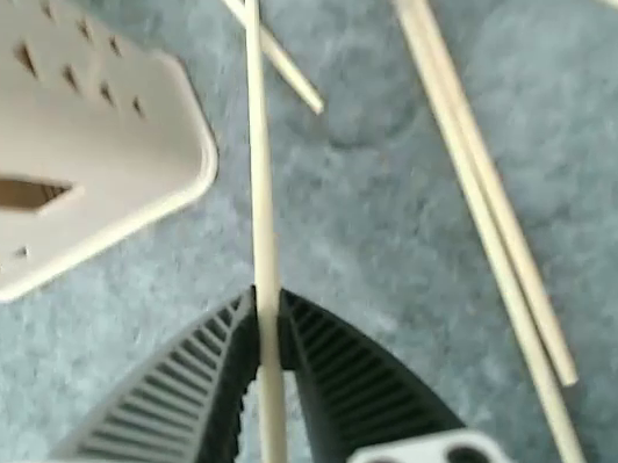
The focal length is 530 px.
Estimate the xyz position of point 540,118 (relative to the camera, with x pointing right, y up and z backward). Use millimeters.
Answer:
(75, 36, -171)

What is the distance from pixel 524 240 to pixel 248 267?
0.097m

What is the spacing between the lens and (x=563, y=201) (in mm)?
172

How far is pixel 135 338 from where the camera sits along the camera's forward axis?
0.684ft

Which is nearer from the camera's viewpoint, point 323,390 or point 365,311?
point 323,390

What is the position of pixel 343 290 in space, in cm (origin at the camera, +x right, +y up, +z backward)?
(1.2, -2.1, -19.1)

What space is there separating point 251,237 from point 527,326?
101 mm

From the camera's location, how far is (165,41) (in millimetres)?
198

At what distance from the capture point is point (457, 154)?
0.179 meters

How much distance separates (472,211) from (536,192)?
0.82 inches

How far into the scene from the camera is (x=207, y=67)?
0.195 metres

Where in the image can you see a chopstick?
[257,172]

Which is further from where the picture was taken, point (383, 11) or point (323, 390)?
point (383, 11)

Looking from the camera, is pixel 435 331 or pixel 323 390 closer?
pixel 323 390

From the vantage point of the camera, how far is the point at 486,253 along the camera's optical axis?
0.596ft

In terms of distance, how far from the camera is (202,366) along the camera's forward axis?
98 mm

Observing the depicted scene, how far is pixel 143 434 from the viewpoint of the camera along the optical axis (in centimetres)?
8.3

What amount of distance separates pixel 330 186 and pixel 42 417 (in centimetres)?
15.7
